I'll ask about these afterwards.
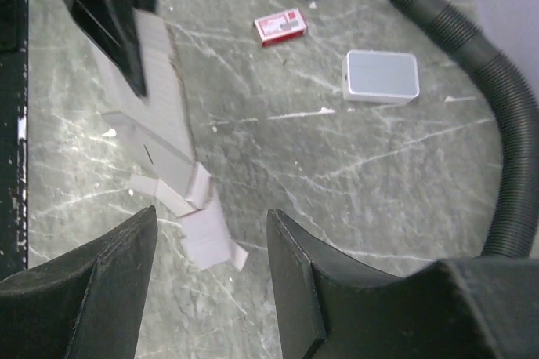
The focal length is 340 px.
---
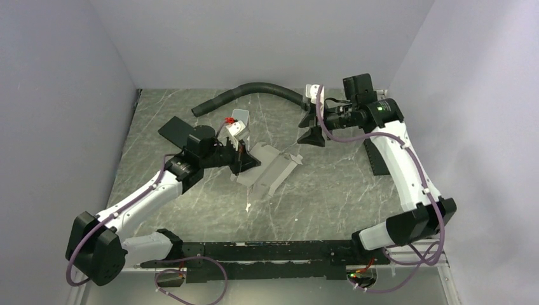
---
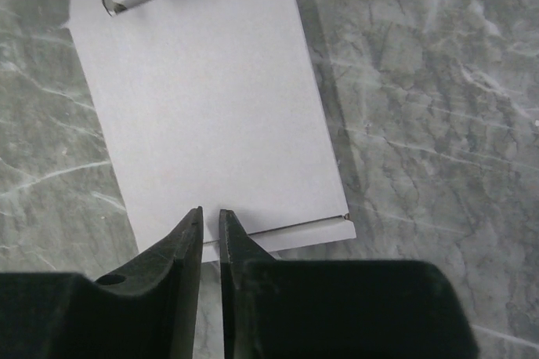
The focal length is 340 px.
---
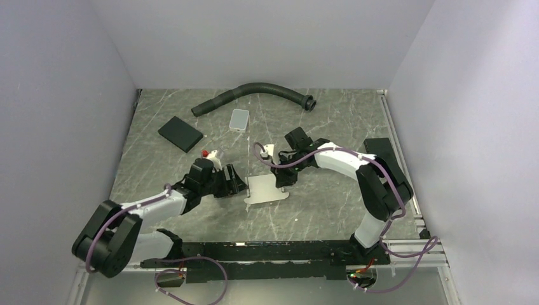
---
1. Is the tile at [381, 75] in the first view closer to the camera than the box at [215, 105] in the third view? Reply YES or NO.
NO
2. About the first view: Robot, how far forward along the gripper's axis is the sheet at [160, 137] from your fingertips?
approximately 5.1 inches
